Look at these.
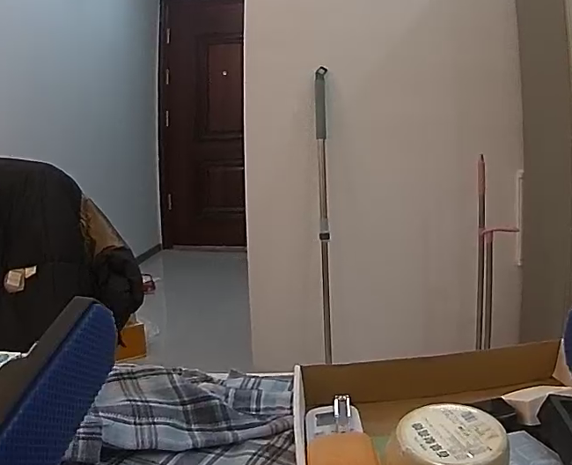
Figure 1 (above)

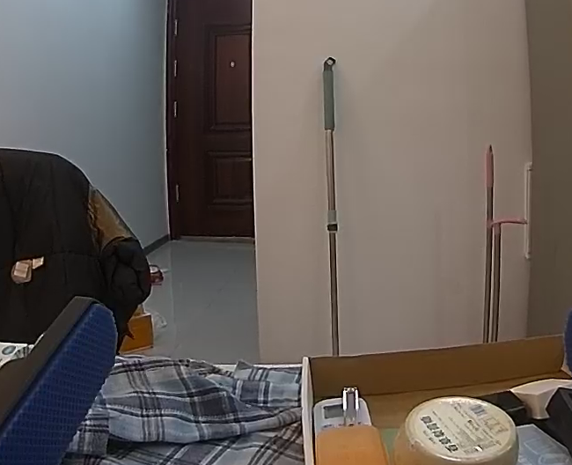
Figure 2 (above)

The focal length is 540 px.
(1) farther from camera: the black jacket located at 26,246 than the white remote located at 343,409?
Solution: Yes.
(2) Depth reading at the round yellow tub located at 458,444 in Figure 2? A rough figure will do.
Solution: Around 0.3 metres.
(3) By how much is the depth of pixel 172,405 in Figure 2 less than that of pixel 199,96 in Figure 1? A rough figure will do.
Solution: 4.0 metres.
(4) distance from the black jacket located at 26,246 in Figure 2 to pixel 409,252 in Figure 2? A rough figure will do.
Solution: Around 1.2 metres.
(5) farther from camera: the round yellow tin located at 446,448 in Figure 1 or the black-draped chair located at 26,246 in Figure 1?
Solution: The black-draped chair.
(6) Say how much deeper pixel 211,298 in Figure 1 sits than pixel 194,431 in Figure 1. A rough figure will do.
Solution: Around 2.8 metres.
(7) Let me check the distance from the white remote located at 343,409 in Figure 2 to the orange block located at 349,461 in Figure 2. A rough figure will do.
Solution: Around 0.1 metres.
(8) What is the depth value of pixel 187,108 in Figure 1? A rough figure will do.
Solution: Around 4.4 metres.
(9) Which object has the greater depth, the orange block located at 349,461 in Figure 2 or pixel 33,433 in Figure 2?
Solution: The orange block located at 349,461 in Figure 2.
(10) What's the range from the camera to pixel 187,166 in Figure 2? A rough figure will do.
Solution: Around 4.5 metres.
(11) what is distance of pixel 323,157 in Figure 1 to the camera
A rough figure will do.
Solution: Around 1.8 metres.
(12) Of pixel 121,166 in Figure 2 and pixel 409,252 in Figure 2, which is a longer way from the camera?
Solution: Pixel 121,166 in Figure 2.
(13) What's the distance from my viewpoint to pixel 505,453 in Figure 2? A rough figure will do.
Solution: Around 0.3 metres.
